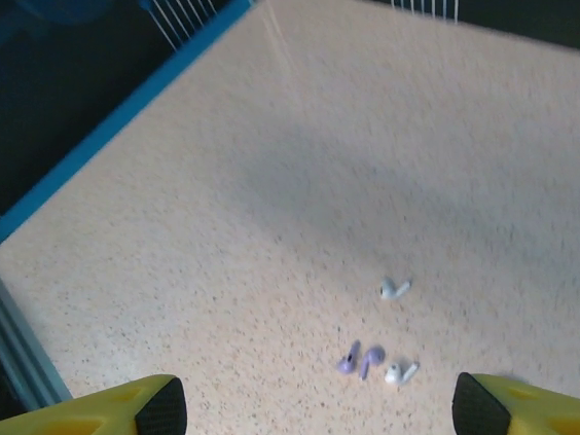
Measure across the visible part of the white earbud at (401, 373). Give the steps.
Actual size ≈ 2.7 cm
Edge pixels: (384, 374), (413, 373)
Size in the image = √((413 - 384)² + (374 - 373)²) = 29 px
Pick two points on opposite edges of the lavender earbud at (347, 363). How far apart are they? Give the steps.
Actual size ≈ 3.0 cm
Edge pixels: (341, 373), (359, 349)
Size in the image = √((359 - 341)² + (373 - 349)²) = 30 px
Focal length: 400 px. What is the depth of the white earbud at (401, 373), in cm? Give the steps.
Depth = focal length · actual size / size in the image = 400 · 2.7 / 29 = 37.2 cm
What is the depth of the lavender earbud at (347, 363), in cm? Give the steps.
Depth = focal length · actual size / size in the image = 400 · 3.0 / 30 = 40.0 cm
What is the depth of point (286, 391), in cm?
39.9
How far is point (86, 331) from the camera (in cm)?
50.4
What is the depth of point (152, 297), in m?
0.499
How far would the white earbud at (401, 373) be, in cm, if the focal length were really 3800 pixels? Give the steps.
Depth = focal length · actual size / size in the image = 3800 · 2.7 / 29 = 353.8 cm
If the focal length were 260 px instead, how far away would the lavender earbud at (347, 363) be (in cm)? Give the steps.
Depth = focal length · actual size / size in the image = 260 · 3.0 / 30 = 26.0 cm
